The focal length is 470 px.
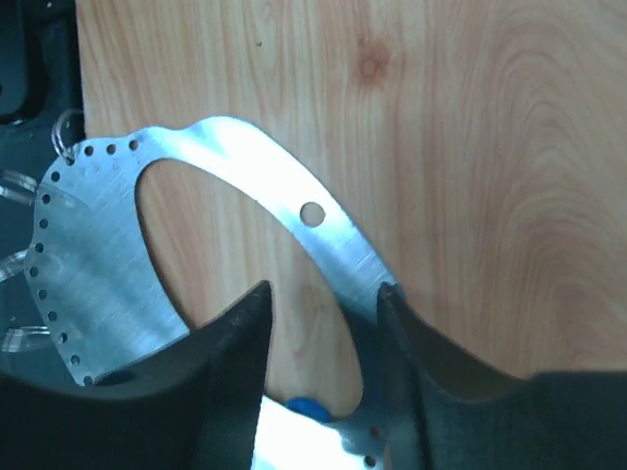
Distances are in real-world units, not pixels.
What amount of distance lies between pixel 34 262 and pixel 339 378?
0.434ft

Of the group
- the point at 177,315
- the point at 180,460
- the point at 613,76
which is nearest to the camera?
the point at 180,460

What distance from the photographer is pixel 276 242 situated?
164 millimetres

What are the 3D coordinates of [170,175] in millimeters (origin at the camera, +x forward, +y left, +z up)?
(177, 53, 22)

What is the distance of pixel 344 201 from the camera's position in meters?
0.157

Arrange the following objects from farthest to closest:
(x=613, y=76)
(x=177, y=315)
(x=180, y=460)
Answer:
(x=177, y=315), (x=613, y=76), (x=180, y=460)

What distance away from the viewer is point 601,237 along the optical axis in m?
0.132

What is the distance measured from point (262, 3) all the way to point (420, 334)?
128 mm

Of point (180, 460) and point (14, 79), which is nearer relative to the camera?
point (180, 460)

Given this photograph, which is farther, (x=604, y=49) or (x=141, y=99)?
(x=141, y=99)

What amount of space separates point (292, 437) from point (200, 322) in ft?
0.172

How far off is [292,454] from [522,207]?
0.113 meters

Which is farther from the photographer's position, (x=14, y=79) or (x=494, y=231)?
(x=14, y=79)

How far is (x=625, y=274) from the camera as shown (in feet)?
0.428

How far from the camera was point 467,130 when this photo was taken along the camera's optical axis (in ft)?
0.471

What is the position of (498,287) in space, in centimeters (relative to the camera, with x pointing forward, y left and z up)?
(14.1, -5.7, -1.6)

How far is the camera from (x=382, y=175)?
152 millimetres

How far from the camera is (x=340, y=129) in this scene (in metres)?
0.156

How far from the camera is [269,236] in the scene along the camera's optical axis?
0.541 feet

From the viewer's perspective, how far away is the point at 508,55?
0.139 metres

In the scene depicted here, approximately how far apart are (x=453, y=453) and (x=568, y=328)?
10.4cm

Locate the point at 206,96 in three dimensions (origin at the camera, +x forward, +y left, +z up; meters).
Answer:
(0.172, 0.038, 0.050)

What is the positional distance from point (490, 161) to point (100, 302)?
15.1 cm
